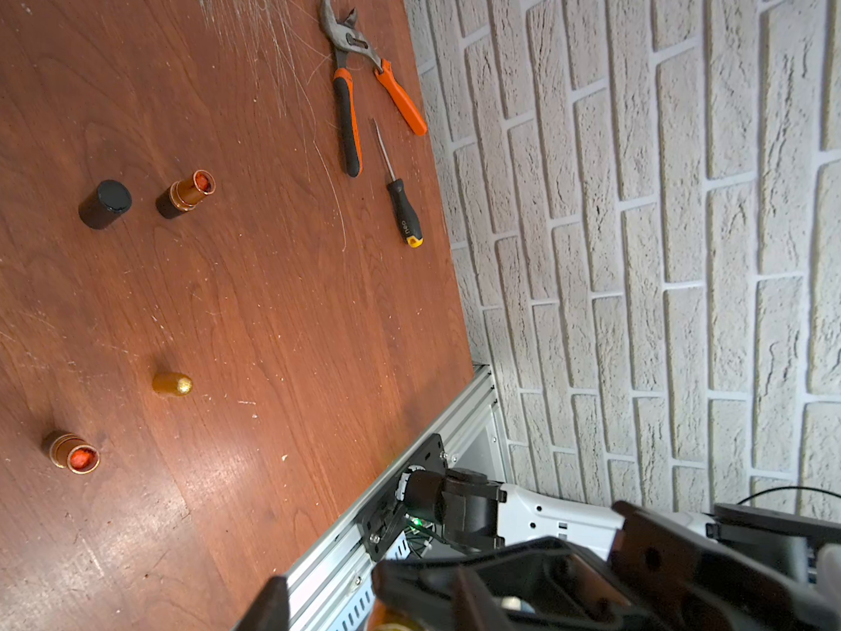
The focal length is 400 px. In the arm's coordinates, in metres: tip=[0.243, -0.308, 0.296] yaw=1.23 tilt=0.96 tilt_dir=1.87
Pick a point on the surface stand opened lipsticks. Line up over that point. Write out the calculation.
Surface stand opened lipsticks: at (70, 451)
Where the gripper would land: (94, 460)
Offset right in the picture ≈ -0.011 m
Offset up in the picture ≈ 0.006 m
Picture right, in the arm's axes = (cos(yaw), sin(yaw)) = (cos(1.23), sin(1.23)) = (0.334, 0.942)
Picture up, in the arm's axes = (-sin(yaw), cos(yaw)) = (-0.942, 0.334)
Move = offset right × picture right + offset up × picture up = -0.011 × (0.334, 0.942) + 0.006 × (-0.942, 0.334) = (-0.009, -0.008) m
Goal = tip + move = (0.243, -0.308) + (-0.009, -0.008) = (0.234, -0.316) m
Distance to move = √((-0.009)² + (-0.008)²) = 0.012 m
Lined up before the move (within 0.02 m)? 0.012 < 0.02, so yes
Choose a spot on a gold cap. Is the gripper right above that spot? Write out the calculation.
Gold cap: at (173, 384)
Where the gripper would land: (94, 460)
Offset right in the picture ≈ 0.057 m
Offset up in the picture ≈ 0.043 m
Picture right, in the arm's axes = (cos(yaw), sin(yaw)) = (cos(1.23), sin(1.23)) = (0.334, 0.942)
Picture up, in the arm's axes = (-sin(yaw), cos(yaw)) = (-0.942, 0.334)
Move = offset right × picture right + offset up × picture up = 0.057 × (0.334, 0.942) + 0.043 × (-0.942, 0.334) = (-0.021, 0.068) m
Goal = tip + move = (0.243, -0.308) + (-0.021, 0.068) = (0.222, -0.240) m
Distance to move = √((-0.021)² + 0.068²) = 0.071 m
Lined up (within 0.02 m)? 0.071 ≥ 0.02, so no
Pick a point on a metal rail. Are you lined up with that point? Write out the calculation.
Metal rail: at (327, 604)
Where the gripper would land: (94, 460)
Offset right in the picture ≈ 0.243 m
Offset up in the picture ≈ -0.196 m
Picture right, in the arm's axes = (cos(yaw), sin(yaw)) = (cos(1.23), sin(1.23)) = (0.334, 0.942)
Picture up, in the arm's axes = (-sin(yaw), cos(yaw)) = (-0.942, 0.334)
Move = offset right × picture right + offset up × picture up = 0.243 × (0.334, 0.942) + (-0.196) × (-0.942, 0.334) = (0.266, 0.163) m
Goal = tip + move = (0.243, -0.308) + (0.266, 0.163) = (0.509, -0.145) m
Distance to move = √(0.266² + 0.163²) = 0.312 m
Lined up (within 0.02 m)? 0.312 ≥ 0.02, so no
